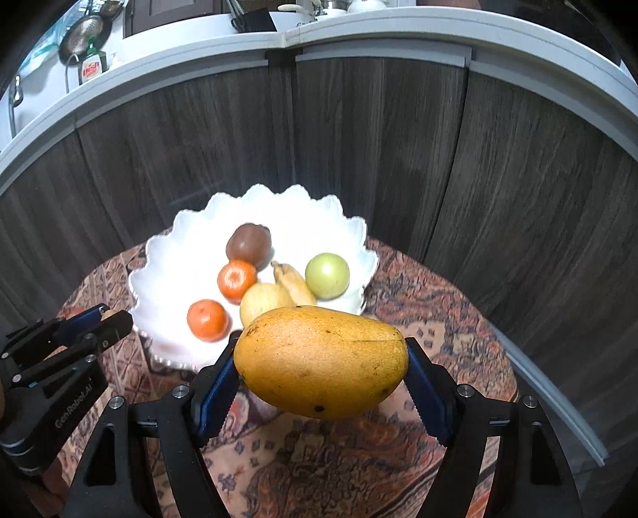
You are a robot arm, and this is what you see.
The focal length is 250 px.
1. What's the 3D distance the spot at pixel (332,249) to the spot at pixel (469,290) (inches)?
around 8 in
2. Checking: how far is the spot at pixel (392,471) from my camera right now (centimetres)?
around 14 cm
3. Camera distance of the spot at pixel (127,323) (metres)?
around 0.13 m
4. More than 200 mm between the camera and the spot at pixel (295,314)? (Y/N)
N
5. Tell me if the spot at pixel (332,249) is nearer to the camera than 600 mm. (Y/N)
Y
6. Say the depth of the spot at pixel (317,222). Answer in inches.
around 13 in
